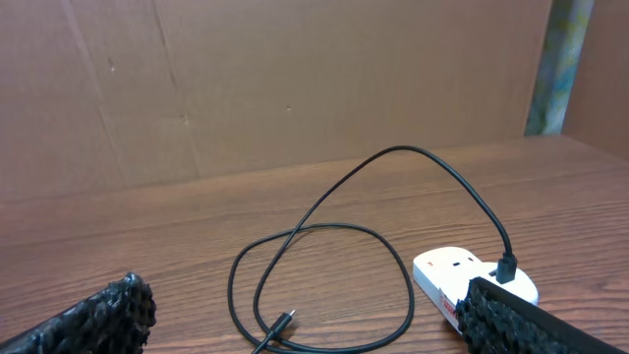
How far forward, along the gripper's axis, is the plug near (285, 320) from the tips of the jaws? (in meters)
0.135 m
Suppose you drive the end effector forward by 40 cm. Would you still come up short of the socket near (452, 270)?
no
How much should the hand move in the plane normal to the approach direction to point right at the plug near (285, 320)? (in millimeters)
25 mm left; 167 mm down
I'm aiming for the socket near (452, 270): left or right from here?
right
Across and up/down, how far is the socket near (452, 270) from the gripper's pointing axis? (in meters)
0.135 m right; 0.140 m down
